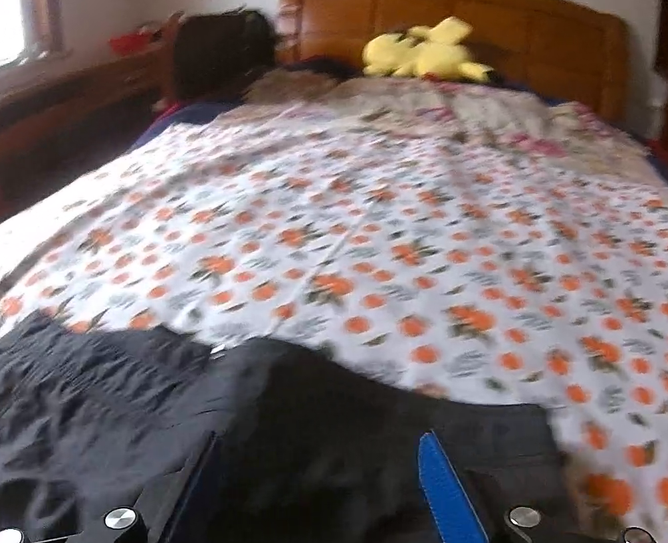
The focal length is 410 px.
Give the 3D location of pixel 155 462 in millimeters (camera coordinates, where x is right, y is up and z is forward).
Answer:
(-99, -103, 192)

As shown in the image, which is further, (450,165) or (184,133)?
(184,133)

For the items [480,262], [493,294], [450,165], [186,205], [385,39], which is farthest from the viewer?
[385,39]

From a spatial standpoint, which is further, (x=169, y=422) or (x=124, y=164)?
(x=124, y=164)

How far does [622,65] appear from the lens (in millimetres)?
1216

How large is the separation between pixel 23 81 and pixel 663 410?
2.10 meters

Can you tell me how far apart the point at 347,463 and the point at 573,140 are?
1199mm

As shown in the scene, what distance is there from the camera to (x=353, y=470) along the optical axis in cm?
19.3

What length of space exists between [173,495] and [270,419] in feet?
0.48

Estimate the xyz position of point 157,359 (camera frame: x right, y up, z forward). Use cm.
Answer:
(-13.2, -6.2, 27.9)

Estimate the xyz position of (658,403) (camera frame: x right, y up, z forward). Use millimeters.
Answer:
(292, -102, 265)

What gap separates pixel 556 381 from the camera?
299 millimetres

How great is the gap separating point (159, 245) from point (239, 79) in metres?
1.14

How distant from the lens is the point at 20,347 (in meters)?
0.29

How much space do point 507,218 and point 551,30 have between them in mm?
1325

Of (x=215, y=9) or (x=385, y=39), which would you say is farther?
(x=215, y=9)

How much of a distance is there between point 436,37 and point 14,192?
1.56m

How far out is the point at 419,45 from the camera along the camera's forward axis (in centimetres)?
135.3

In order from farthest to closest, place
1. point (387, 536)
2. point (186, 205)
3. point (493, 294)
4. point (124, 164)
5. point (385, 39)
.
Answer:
point (385, 39) → point (124, 164) → point (186, 205) → point (493, 294) → point (387, 536)

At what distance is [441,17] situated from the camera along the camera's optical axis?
1393mm

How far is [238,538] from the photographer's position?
0.546 feet

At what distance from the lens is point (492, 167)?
73.1 cm

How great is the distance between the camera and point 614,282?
1.389 ft
